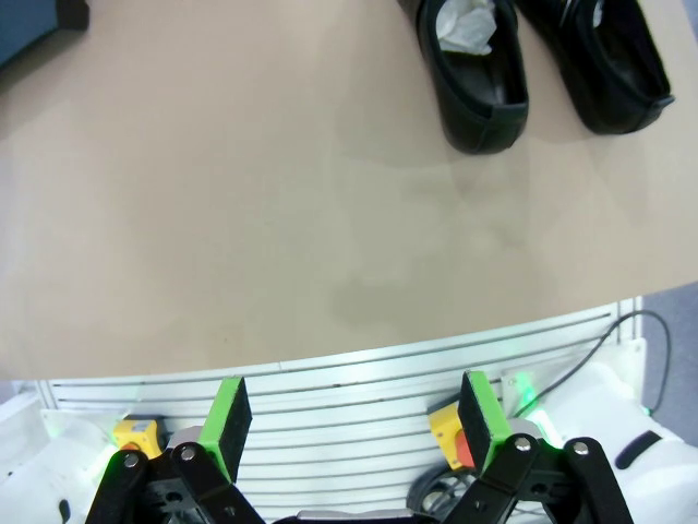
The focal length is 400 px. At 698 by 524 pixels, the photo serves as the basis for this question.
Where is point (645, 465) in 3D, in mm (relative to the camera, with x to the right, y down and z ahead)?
(296, 195, 281)

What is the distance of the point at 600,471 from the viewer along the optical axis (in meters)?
0.07

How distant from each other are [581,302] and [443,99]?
9.36 inches

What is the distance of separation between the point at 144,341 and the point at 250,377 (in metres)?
0.18

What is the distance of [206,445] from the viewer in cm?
9.7

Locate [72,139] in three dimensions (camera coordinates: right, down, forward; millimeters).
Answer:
(-314, -149, 354)

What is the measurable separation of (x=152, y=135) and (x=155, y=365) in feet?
0.79

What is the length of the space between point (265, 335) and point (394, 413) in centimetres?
24.5

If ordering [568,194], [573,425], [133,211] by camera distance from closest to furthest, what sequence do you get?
[568,194] → [133,211] → [573,425]

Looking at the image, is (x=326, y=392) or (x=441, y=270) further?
(x=326, y=392)

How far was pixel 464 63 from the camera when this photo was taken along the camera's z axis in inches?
11.51

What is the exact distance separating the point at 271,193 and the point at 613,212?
1.091 feet

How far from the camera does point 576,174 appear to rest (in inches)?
12.82

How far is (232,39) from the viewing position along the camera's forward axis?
32.7cm

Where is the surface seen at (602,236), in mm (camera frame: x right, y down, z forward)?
(248, -33, 333)

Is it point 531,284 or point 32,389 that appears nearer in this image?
point 531,284

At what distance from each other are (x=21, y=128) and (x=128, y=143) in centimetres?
19.8

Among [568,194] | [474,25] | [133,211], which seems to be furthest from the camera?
[133,211]

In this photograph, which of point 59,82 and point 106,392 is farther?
point 106,392

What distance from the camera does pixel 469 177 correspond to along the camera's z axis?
1.097 feet

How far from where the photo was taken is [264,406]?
533 mm

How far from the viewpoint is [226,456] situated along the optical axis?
0.10 metres

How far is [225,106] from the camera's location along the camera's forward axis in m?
0.34
